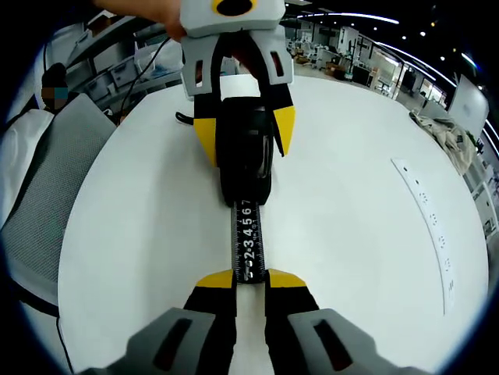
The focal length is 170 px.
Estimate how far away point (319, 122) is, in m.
0.26
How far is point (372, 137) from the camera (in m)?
0.25
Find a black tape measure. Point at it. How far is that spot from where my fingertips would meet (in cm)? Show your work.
Where the fingertips would meet: at (257, 268), depth ~ 12.5 cm
Black tape measure: at (246, 228), depth ~ 13.1 cm
Ahead = object depth - fingertip depth = 13.1 - 12.5 = 0.6 cm
Right of the fingertips ~ -0.9 cm
Down from the fingertips ~ -3.3 cm
Total distance = sqrt(ahead**2 + right**2 + down**2) = sqrt(0.6**2 + (-0.9)**2 + (-3.3)**2) = 3.5 cm
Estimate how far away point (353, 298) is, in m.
0.10
